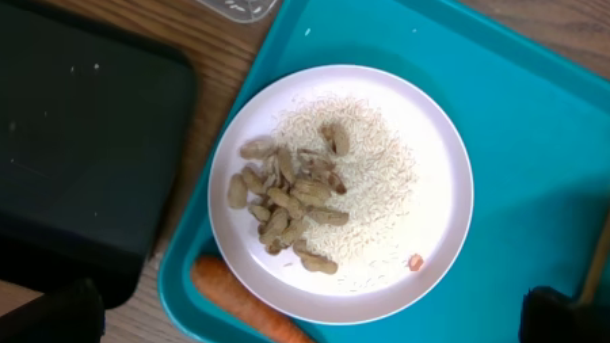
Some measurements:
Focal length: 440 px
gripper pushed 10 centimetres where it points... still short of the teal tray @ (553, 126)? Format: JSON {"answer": true}
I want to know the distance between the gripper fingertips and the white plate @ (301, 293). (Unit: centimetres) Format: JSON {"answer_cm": 24.8}
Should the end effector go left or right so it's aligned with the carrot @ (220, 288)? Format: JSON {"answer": "left"}
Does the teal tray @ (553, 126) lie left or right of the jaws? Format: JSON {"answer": "right"}
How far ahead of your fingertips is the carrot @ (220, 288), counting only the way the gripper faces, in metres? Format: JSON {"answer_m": 0.166}
